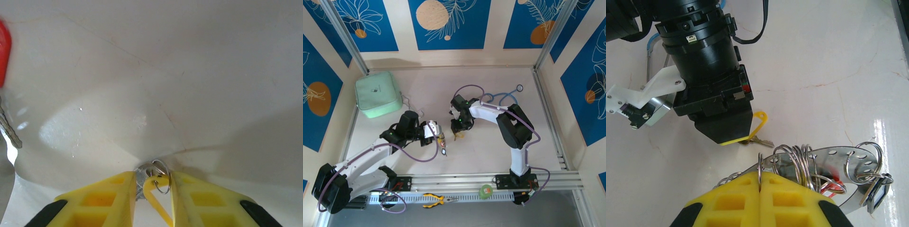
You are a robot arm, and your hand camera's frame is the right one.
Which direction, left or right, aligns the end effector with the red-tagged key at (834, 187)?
I'm going with right.
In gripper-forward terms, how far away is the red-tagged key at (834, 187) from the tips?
1.7 centimeters ahead.
